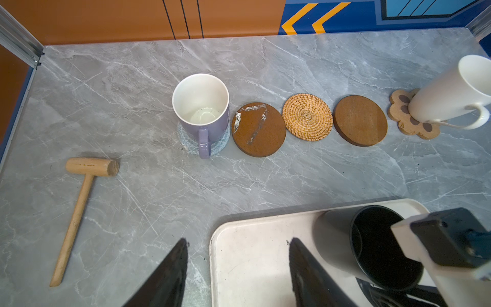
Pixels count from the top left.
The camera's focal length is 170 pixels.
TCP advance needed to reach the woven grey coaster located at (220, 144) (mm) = 238
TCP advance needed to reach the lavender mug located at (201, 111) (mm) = 281
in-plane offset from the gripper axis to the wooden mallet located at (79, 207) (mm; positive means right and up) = -259, -113
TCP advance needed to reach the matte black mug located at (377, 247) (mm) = 94
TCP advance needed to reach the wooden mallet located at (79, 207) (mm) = 147
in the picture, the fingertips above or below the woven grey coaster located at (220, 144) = below
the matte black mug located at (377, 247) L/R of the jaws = right
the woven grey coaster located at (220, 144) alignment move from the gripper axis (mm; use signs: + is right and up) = -38, -53
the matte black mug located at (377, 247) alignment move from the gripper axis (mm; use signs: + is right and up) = 191, -134
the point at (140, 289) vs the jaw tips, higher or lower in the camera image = lower
